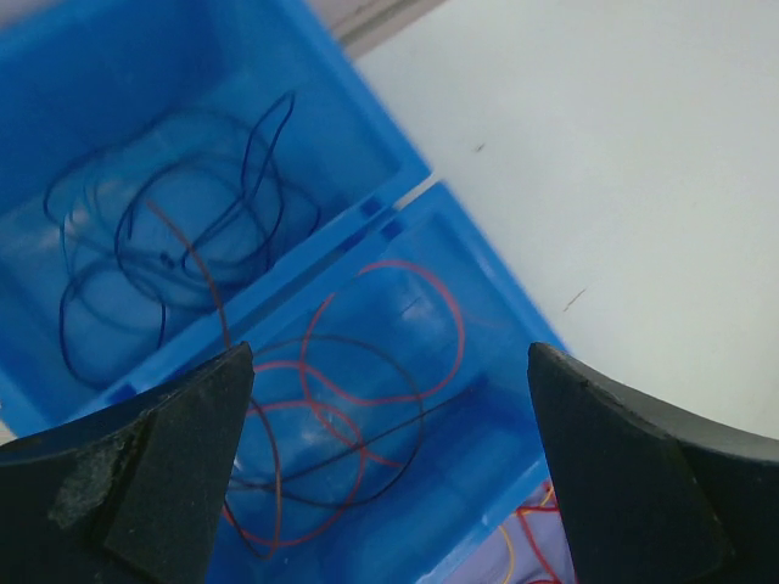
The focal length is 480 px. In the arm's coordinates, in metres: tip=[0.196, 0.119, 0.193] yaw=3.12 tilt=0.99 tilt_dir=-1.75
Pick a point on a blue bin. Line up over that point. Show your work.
Blue bin: at (99, 73)
Going straight down, the gripper lands at: (331, 345)
Gap right in the picture ≈ -0.122 m
Gap up in the picture ≈ 0.136 m
Picture right, in the arm's axes = (cos(yaw), sin(yaw)) = (cos(3.12), sin(3.12)) = (-1.000, 0.022)
Picture up, in the arm's axes = (-sin(yaw), cos(yaw)) = (-0.022, -1.000)
Move = gap right × picture right + gap up × picture up = -0.122 × (-1.000, 0.022) + 0.136 × (-0.022, -1.000) = (0.119, -0.139) m
Goal = tip + move = (0.196, 0.119) + (0.119, -0.139) = (0.315, -0.020) m
Distance to move = √(0.119² + (-0.139)²) = 0.183 m
Lined up before moving (within 0.02 m)? 0.183 ≥ 0.02, so no
